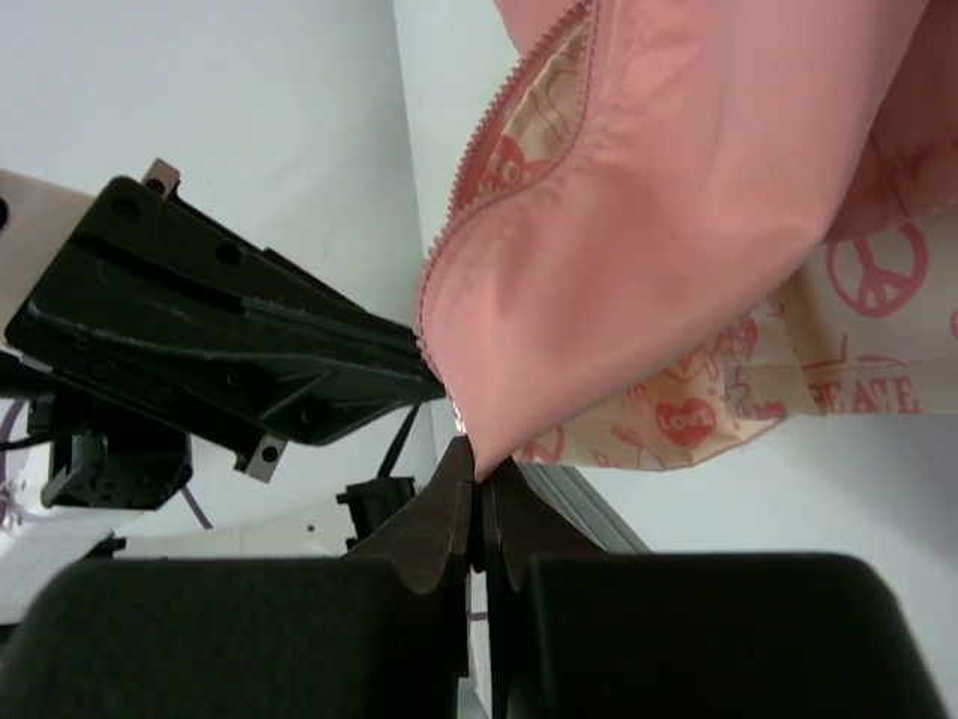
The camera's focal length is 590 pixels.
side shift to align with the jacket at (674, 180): right: 4 cm
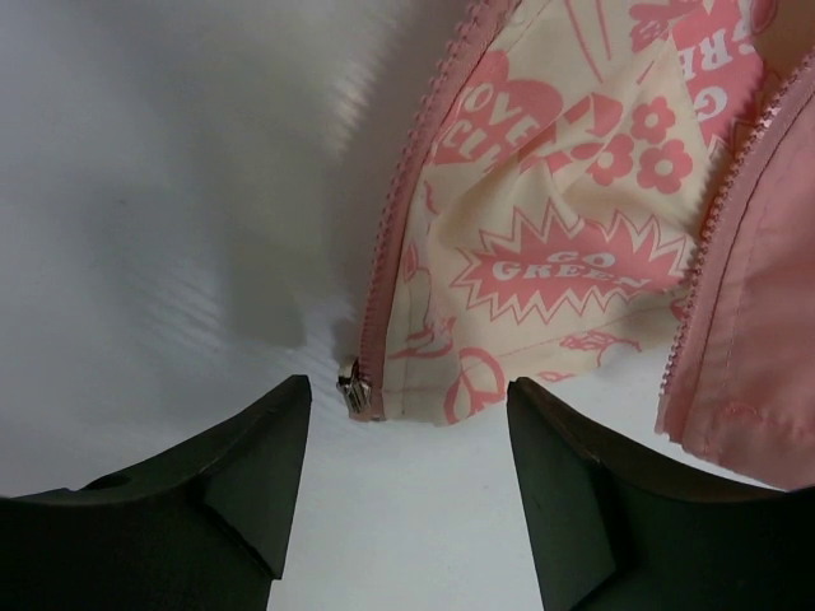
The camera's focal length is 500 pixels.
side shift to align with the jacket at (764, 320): right: 11 cm
